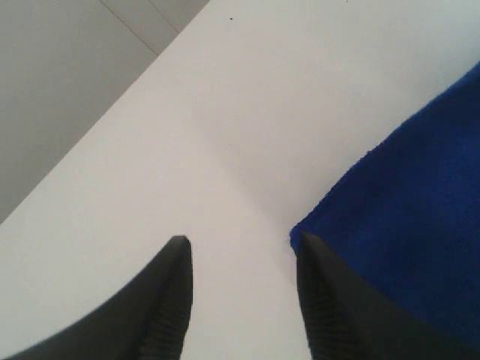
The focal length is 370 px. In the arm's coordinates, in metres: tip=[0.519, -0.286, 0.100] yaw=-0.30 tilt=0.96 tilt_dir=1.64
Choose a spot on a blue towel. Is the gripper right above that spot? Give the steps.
Blue towel: at (399, 217)
Spot straight below the gripper: (318, 300)
Error right in the image ≈ 0.045 m
Error up in the image ≈ 0.034 m
Image right, in the arm's axes = (cos(yaw), sin(yaw)) = (cos(-0.30), sin(-0.30)) = (0.955, -0.296)
Image up, in the arm's axes = (-sin(yaw), cos(yaw)) = (0.296, 0.955)
Move = error right · image right + error up · image up = 0.045 · (0.955, -0.296) + 0.034 · (0.296, 0.955) = (0.053, 0.019) m
Target = tip + move = (0.519, -0.286) + (0.053, 0.019) = (0.572, -0.267) m
Distance to move = √(0.053² + 0.019²) = 0.056 m
Lined up (within 0.02 m)? 0.056 ≥ 0.02, so no
